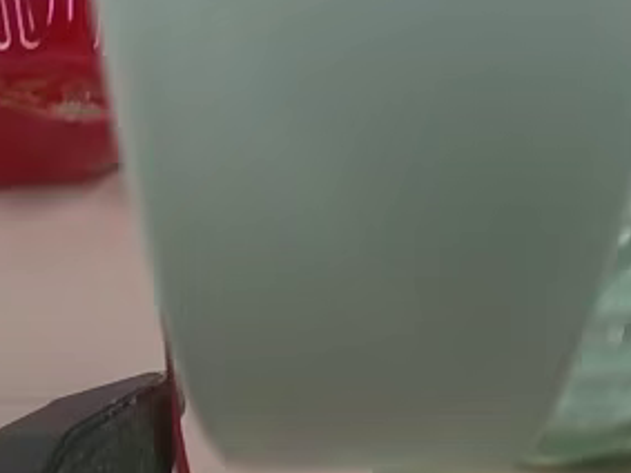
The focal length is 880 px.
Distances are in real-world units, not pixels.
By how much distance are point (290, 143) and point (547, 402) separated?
0.029 metres

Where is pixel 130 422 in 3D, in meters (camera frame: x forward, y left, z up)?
(0.087, 0.018, -0.018)

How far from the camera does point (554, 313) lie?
0.200 ft

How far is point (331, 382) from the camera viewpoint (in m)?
0.063

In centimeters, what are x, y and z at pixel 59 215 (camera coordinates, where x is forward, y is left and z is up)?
(37.1, 10.1, 0.7)

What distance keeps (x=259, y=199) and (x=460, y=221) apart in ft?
0.043

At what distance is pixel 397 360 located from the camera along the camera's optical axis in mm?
62

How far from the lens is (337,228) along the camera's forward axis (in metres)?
0.058

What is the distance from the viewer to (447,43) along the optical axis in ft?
0.174

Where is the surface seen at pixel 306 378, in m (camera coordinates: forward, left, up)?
(0.063, 0.001, -0.010)

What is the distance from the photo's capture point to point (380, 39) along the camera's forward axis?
54 millimetres

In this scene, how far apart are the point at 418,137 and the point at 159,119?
1.6 centimetres

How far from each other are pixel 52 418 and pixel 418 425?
3.4 cm

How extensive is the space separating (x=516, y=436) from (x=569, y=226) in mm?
23

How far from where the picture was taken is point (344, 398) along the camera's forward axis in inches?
2.54

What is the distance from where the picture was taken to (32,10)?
520 mm

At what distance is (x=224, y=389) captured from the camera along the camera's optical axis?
0.064 meters
